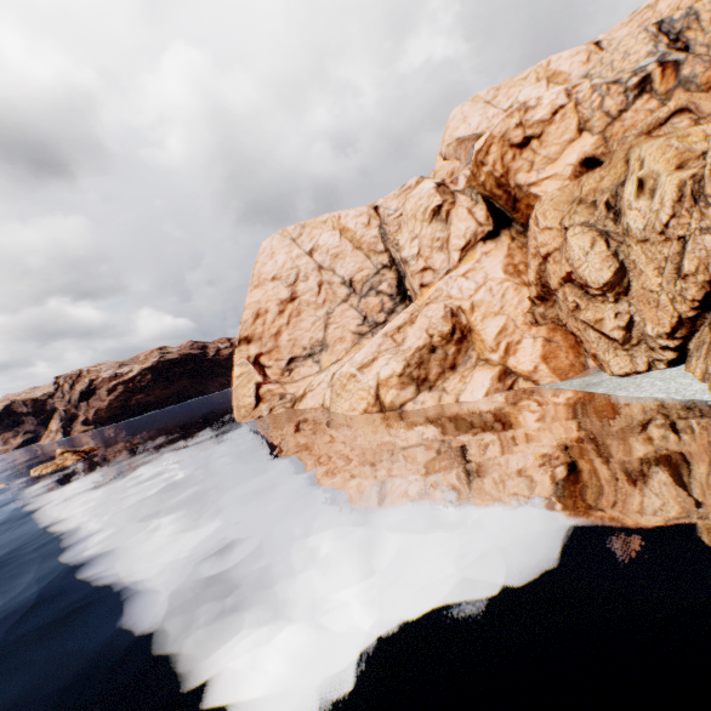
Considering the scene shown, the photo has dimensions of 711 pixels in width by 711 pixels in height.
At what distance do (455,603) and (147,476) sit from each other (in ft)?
111

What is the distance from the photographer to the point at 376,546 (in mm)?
15359

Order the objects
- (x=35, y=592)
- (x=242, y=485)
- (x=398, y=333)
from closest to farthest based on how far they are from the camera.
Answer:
1. (x=35, y=592)
2. (x=242, y=485)
3. (x=398, y=333)

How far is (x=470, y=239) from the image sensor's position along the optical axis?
1700 inches

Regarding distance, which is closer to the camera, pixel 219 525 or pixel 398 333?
pixel 219 525

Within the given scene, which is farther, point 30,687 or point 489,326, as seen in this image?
point 489,326

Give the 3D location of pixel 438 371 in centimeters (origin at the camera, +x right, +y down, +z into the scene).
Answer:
(747, 149, 3497)

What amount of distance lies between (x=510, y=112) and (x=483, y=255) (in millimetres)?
14503

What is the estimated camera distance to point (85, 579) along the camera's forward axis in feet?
63.4

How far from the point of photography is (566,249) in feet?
85.7

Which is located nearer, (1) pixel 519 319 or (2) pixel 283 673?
(2) pixel 283 673

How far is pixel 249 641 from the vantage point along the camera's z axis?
12174 millimetres

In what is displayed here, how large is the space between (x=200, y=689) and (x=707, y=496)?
674 inches

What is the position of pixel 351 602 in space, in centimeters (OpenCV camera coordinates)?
(-15, 813, 1262)

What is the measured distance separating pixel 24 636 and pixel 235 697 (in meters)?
12.1

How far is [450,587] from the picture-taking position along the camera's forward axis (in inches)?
478

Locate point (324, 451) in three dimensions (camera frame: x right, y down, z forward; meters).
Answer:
(-2.34, 7.27, 29.06)

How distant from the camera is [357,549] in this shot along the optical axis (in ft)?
51.0

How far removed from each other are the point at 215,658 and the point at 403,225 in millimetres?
49898

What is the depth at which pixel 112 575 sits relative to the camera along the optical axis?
18.9 meters

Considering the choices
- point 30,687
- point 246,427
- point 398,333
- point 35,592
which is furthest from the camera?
point 246,427

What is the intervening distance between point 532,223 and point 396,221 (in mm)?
28410

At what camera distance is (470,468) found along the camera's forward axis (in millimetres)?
19881
